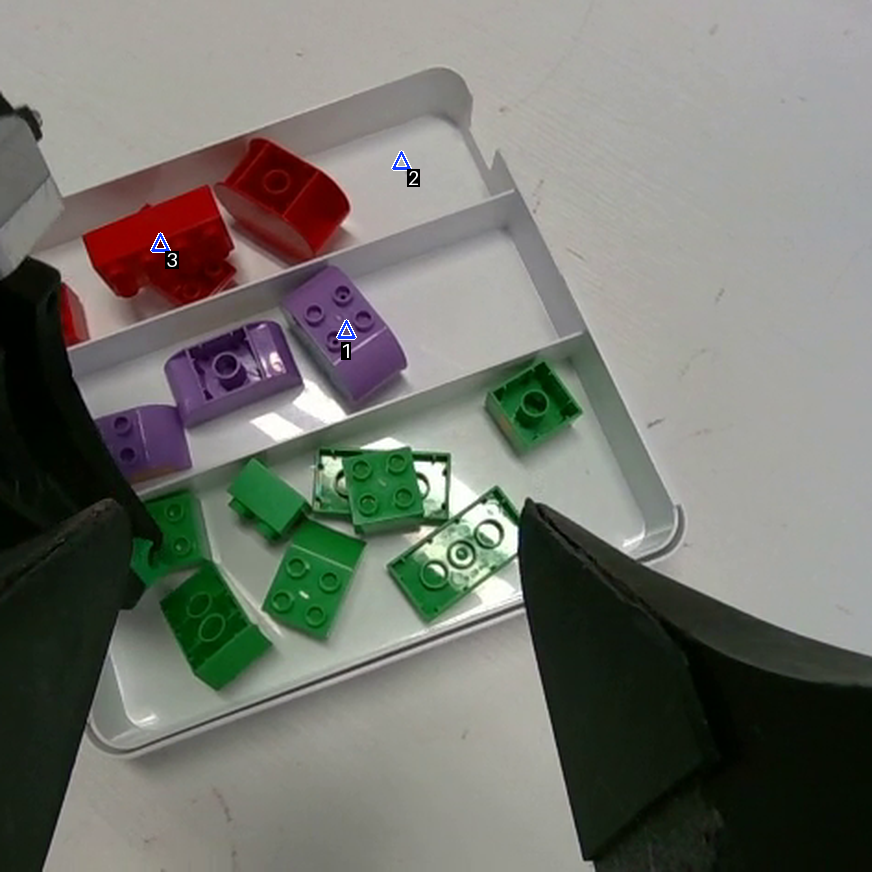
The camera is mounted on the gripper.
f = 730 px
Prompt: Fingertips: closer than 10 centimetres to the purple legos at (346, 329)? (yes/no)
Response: No.

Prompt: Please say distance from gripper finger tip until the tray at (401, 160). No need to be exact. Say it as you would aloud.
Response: Thirty centimetres.

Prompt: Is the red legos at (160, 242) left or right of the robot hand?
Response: Left.

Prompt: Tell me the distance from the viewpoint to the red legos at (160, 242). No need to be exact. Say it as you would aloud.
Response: Thirty-three centimetres.

